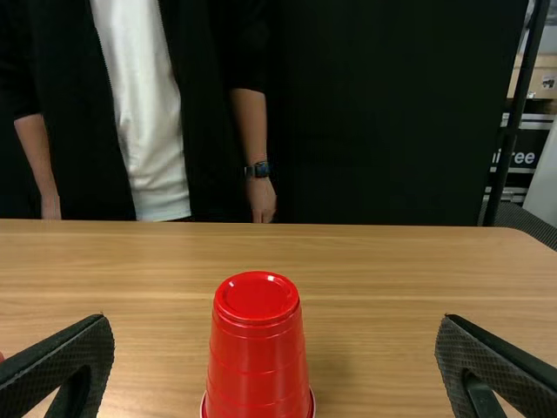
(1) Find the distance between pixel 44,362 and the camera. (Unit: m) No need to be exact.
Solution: 0.07 metres.
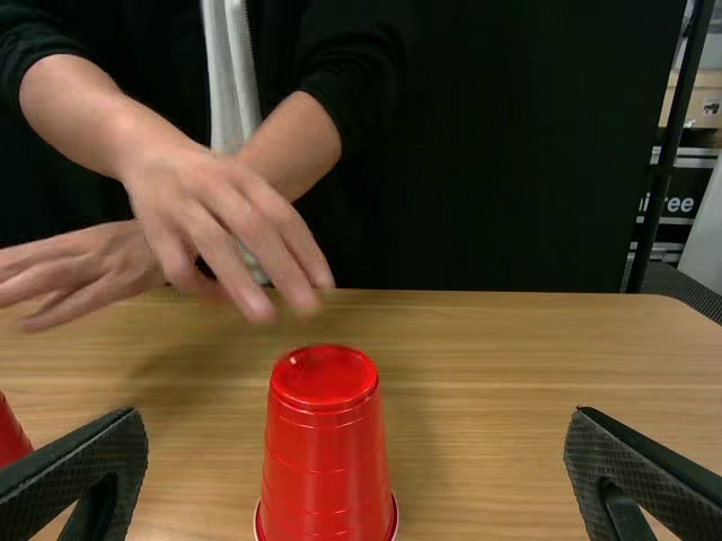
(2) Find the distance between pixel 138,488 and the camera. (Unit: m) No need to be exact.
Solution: 0.09 metres.
